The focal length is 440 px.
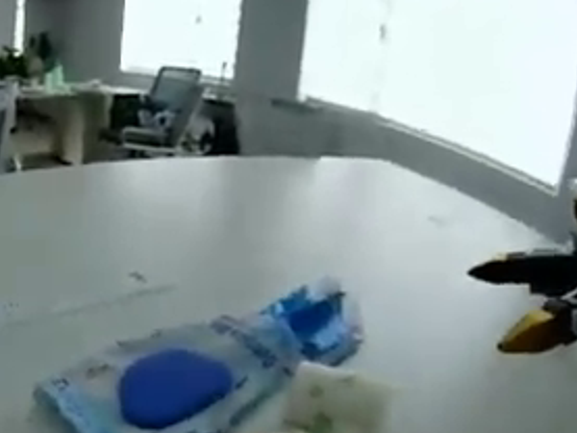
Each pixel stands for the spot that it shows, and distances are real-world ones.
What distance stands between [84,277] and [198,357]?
19.8cm

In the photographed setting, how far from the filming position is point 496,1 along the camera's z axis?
1.869 meters

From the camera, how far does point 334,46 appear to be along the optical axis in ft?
8.596

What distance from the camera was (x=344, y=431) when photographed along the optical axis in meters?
0.324

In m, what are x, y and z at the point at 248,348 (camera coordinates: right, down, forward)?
(-0.036, 0.127, 0.414)

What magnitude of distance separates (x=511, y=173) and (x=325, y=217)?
5.051ft

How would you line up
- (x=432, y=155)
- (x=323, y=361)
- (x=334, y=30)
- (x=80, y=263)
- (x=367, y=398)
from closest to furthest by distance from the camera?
(x=367, y=398) → (x=323, y=361) → (x=80, y=263) → (x=432, y=155) → (x=334, y=30)

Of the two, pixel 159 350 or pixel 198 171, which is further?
pixel 198 171

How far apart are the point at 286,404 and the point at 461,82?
7.077 feet

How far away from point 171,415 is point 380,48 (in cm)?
246.8

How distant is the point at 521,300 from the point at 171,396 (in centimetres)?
63.4

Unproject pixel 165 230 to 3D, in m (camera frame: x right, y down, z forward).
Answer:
(-0.185, 0.019, 0.651)

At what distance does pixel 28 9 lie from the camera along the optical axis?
15.948ft

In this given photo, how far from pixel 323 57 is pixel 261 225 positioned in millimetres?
2223

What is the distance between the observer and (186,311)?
0.464m

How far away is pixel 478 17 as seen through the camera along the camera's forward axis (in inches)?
77.26

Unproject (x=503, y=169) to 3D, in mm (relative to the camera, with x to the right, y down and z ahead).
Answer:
(1066, -262, 1986)

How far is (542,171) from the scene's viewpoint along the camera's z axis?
1884 mm

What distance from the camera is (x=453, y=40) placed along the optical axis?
6.853ft

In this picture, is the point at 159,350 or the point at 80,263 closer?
the point at 159,350

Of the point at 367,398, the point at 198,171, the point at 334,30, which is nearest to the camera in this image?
the point at 367,398

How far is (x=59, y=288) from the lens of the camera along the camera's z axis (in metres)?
0.452

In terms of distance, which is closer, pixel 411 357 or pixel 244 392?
pixel 244 392
